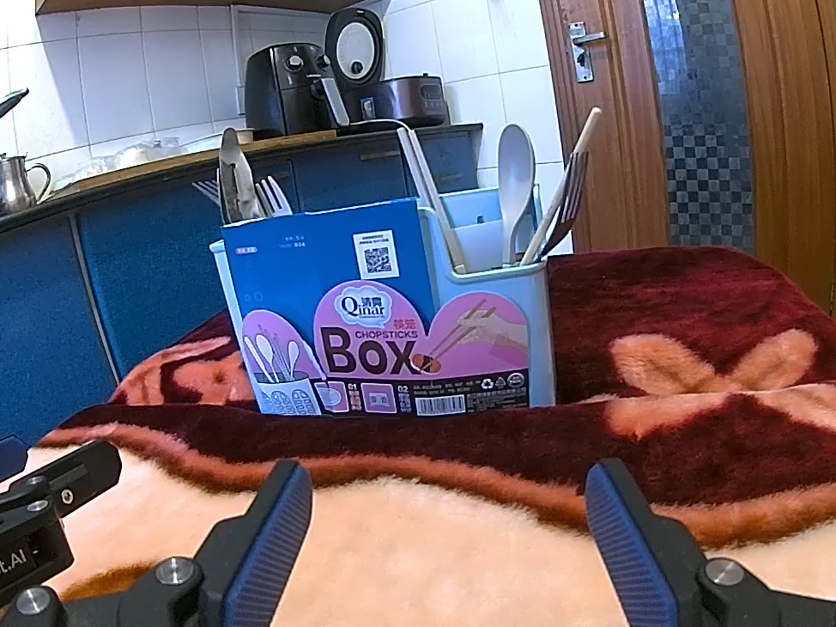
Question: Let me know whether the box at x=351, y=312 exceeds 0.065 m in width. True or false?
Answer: true

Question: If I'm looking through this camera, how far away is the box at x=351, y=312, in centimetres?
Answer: around 26.6 cm

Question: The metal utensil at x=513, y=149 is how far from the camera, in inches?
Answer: around 11.1 in

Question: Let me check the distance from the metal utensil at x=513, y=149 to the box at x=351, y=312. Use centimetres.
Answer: around 12.7 cm

